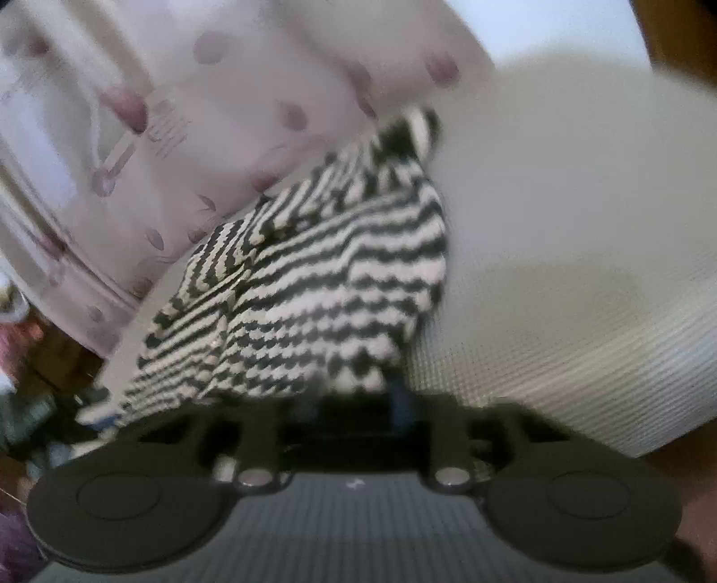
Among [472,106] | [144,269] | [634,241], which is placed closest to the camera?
[634,241]

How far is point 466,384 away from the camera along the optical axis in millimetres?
144

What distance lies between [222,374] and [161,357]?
211 mm

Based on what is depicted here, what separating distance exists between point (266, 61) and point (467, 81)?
37.8 cm

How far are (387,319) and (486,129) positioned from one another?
254 millimetres

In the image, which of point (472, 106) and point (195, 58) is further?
point (195, 58)

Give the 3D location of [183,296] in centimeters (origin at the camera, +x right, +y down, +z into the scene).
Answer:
(-26.8, -1.4, 44.7)

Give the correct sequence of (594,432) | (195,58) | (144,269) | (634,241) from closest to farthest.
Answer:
(594,432)
(634,241)
(195,58)
(144,269)

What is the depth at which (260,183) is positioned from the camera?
26.60 inches

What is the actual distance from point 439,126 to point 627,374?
380 mm

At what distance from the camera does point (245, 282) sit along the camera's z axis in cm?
34.1

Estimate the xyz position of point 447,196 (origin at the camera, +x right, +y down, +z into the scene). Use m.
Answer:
(0.066, -0.086, 0.249)

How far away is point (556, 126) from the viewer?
23.8 cm

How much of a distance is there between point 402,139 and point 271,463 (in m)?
0.35

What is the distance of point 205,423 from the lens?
73mm

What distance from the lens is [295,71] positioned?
50.7 centimetres

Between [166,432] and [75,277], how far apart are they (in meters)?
1.23

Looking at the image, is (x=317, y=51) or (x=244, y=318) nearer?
(x=244, y=318)

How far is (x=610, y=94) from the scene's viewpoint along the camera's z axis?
0.23 meters

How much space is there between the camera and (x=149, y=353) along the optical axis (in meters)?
0.41

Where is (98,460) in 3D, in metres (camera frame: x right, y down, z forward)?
(-0.057, 0.033, 0.049)

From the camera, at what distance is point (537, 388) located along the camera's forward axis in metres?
0.12

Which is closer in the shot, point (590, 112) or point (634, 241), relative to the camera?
point (634, 241)
